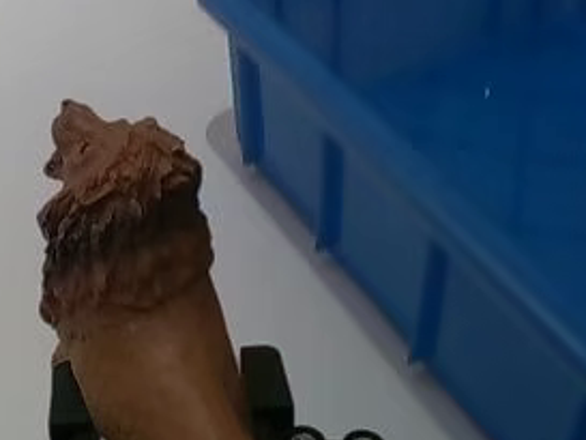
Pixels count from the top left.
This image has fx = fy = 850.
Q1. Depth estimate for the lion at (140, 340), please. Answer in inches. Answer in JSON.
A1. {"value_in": 6.2}

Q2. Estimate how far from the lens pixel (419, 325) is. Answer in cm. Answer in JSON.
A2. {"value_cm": 23.3}

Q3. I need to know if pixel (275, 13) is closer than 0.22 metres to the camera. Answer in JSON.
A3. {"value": false}

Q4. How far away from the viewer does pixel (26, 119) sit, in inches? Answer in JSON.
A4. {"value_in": 12.7}

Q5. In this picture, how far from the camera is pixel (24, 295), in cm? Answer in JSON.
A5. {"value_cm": 26.3}

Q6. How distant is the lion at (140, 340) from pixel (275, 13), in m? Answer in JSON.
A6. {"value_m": 0.155}

